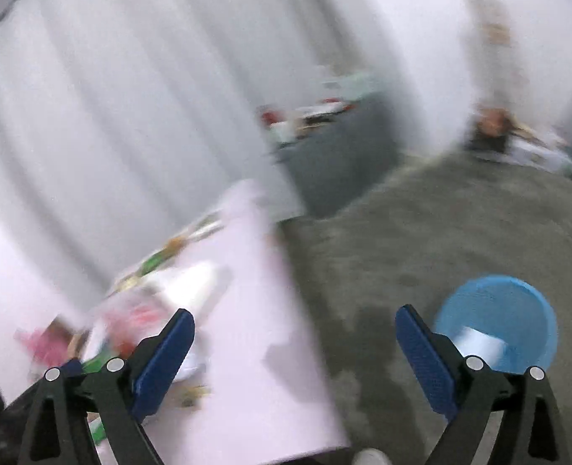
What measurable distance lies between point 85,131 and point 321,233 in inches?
51.20

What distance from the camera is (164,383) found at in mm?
73

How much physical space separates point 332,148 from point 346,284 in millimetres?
585

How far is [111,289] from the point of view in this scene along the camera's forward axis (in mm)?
777

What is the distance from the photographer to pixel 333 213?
4.004 feet

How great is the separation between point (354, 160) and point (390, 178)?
247mm

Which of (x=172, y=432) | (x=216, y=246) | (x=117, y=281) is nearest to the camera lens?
(x=172, y=432)

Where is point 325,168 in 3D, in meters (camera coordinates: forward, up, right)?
(1.109, 0.284, 0.172)

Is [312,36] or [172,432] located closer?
[172,432]

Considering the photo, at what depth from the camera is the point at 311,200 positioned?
1.16m

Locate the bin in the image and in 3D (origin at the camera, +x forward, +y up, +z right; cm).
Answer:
(501, 320), at (41.1, -19.7, 49.2)

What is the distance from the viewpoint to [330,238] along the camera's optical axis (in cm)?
114.0

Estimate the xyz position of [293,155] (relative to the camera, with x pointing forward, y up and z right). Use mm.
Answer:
(1049, 321, 30)

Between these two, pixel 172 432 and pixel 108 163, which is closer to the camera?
pixel 172 432

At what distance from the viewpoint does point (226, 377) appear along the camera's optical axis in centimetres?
25.3

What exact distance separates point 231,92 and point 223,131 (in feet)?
0.61

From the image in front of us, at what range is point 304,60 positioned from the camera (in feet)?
3.83

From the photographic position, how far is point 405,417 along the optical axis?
1.523 feet
